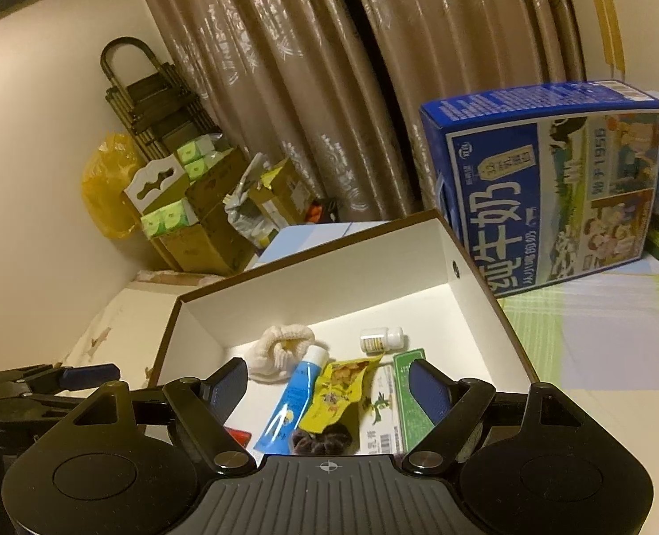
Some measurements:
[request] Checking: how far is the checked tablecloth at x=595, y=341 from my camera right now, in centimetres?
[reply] 26.9
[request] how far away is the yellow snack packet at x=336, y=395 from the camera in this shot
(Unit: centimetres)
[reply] 31.4
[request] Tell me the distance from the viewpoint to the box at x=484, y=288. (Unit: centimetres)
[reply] 25.3
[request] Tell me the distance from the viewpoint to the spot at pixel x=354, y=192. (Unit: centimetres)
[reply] 169.5
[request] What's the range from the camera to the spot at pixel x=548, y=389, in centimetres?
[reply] 7.5
